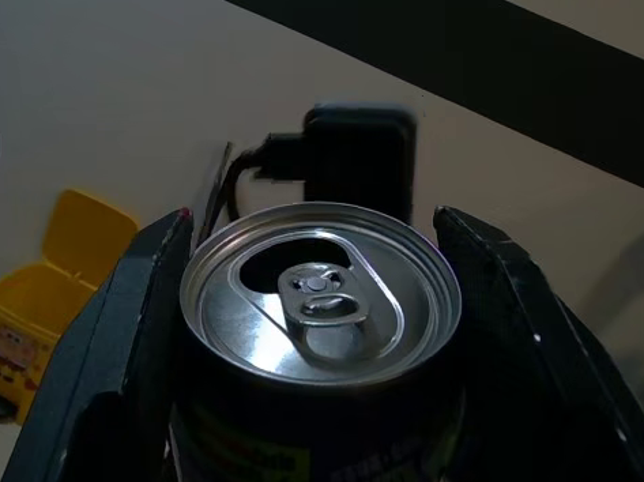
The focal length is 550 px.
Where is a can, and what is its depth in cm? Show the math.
Location: (320, 377)
Endpoints: (184, 345), (451, 345)
Size in pixels = 451 - 184 = 267 px
Physical size ~ 3.9 cm
Distance = focal length * physical size / size in pixels = 550 * 3.9 / 267 = 8.0 cm
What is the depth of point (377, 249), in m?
0.099
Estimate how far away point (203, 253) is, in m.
0.097
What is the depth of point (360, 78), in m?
1.027
